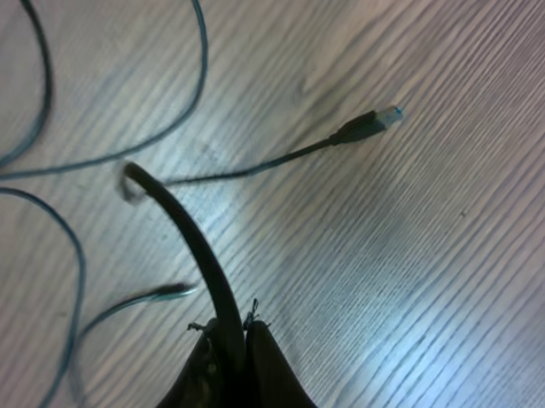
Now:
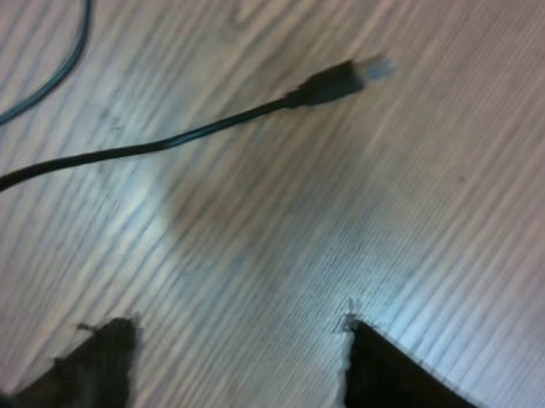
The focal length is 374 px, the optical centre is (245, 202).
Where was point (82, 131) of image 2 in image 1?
[188, 159]
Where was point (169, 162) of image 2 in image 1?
[246, 184]
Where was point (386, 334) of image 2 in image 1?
[397, 327]
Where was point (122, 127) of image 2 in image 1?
[216, 159]
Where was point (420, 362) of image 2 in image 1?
[422, 354]
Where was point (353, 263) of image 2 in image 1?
[375, 269]
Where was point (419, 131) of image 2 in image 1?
[431, 175]
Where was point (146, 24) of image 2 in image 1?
[240, 89]
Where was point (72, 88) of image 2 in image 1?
[186, 129]
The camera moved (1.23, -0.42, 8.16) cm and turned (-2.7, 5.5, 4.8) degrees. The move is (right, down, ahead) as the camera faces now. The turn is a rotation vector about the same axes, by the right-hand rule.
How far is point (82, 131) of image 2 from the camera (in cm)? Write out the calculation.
Match in image 1: (188, 159)
Lens distortion: small
Corrected for the turn = (188, 159) rotated by (2.7, -5.5, -4.8) degrees = (146, 147)
Disparity in x = 146 - 82 = 64 px
Pixels from centre = 146 - 245 = -99 px
Depth = (focal length * move right - pixels from centre * move ahead) / disparity = (374 * 1.23 - (-99) * 8.16) / 64 = (460.02 - (-807.84)) / 64 = 1267.86 / 64 = 19.8 cm
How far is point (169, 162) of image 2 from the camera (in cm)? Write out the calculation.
Match in image 1: (246, 184)
Lens distortion: small
Corrected for the turn = (246, 184) rotated by (2.7, -5.5, -4.8) degrees = (208, 168)
Disparity in x = 208 - 169 = 39 px
Pixels from centre = 208 - 245 = -37 px
Depth = (focal length * move right - pixels from centre * move ahead) / disparity = (374 * 1.23 - (-37) * 8.16) / 39 = (460.02 - (-301.92)) / 39 = 761.94 / 39 = 19.5 cm
